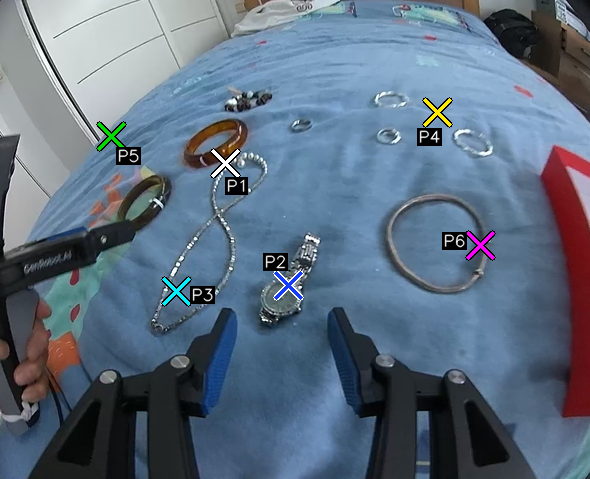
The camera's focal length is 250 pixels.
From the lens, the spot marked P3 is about 15.9 cm away.
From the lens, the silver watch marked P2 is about 14.2 cm away.
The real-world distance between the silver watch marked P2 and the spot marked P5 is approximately 60.9 cm.
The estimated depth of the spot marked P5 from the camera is 45.3 cm.
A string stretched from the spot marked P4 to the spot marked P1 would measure 22.3 cm.
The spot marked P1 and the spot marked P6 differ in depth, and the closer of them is the spot marked P6.
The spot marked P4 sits 20.7 cm from the camera.
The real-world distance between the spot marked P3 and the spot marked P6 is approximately 20.4 cm.
